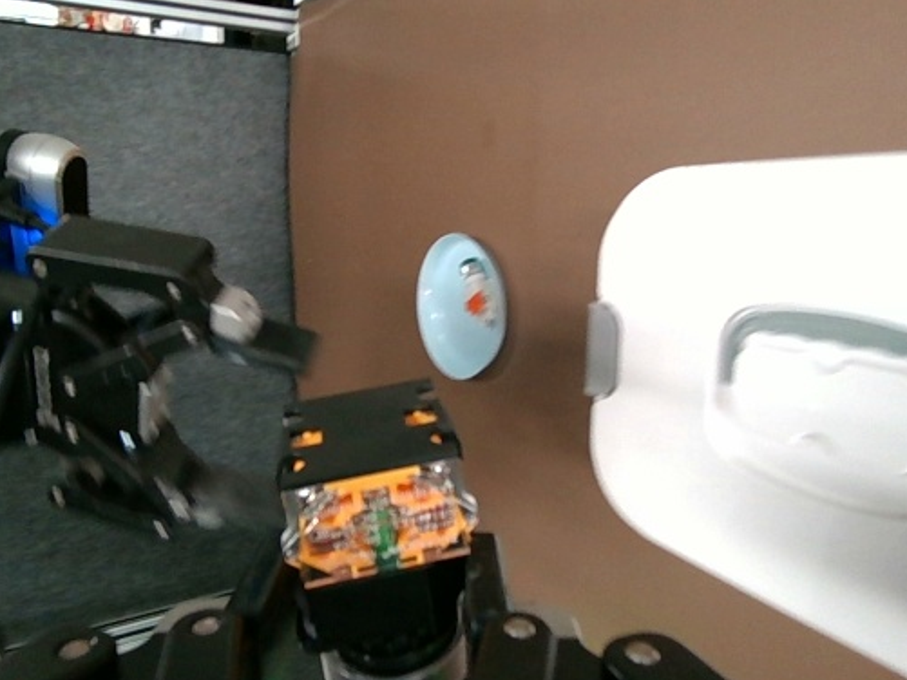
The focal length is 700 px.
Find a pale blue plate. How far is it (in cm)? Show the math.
Position in the image: (460, 302)
Opposite edges: (461, 234), (461, 378)
Apparent span = 378 - 234 = 144 px
True span ≈ 18.5 cm
Depth = focal length × true span / apparent span = 700 × 18.5 / 144 = 89.9 cm
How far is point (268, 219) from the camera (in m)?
1.453
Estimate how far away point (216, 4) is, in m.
1.289
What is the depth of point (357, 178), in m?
1.164
